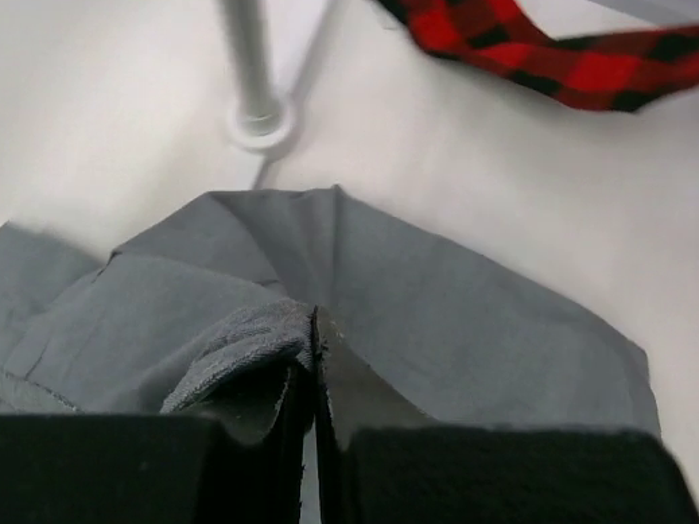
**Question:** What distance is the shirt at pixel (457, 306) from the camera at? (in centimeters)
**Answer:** 38

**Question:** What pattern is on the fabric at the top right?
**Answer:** Red and black checks

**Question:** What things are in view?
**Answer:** Grey cloth, checked fabric, a white pole, a white surface and black gripper fingers

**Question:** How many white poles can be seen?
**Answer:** One

